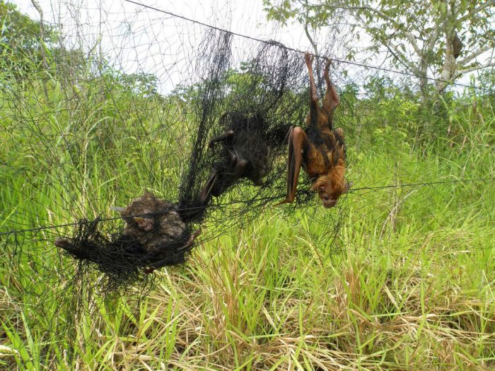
Operator: How long is it, the orange-brown bat located at (x=318, y=146)? Give it in cm.
Robot: 16.5
Operator: What does the orange-brown bat located at (x=318, y=146) measure across? Give it in cm.
Robot: 6.3
